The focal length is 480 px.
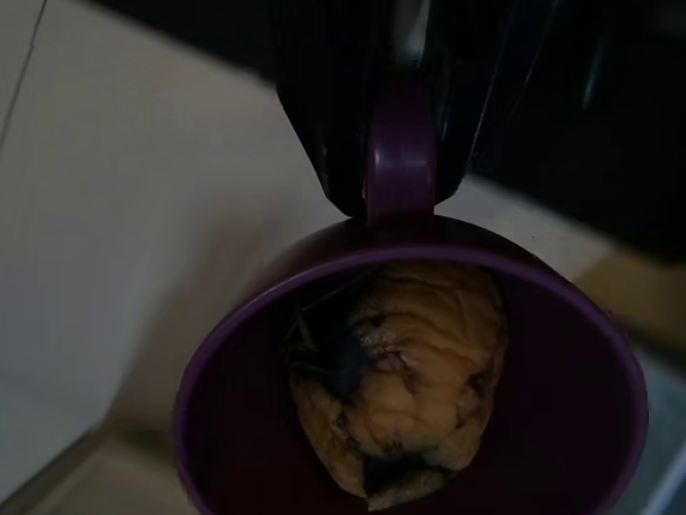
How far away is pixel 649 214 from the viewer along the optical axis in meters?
0.685

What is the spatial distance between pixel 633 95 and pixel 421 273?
2.354 feet

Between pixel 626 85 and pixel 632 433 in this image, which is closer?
pixel 632 433

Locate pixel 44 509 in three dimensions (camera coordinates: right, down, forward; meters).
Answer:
(-0.282, 0.238, 0.441)

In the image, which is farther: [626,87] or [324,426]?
[626,87]

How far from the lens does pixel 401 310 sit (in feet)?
0.331

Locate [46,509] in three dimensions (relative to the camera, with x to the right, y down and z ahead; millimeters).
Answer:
(-281, 239, 442)

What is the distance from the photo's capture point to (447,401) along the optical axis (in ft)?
0.342

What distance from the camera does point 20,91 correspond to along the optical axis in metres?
0.591

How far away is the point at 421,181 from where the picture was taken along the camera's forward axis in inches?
3.07

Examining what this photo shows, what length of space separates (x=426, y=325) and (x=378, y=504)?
0.160ft

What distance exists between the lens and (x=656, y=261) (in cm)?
69.6

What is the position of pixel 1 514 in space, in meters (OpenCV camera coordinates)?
(-0.303, 0.228, 0.415)

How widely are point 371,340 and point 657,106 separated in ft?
2.432

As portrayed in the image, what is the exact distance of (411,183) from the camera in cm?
7.8

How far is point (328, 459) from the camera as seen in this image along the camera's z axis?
115mm

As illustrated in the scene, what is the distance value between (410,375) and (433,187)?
0.043 meters

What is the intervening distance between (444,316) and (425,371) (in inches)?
0.50

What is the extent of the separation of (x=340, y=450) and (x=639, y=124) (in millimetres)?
731

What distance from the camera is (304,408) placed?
0.385 ft
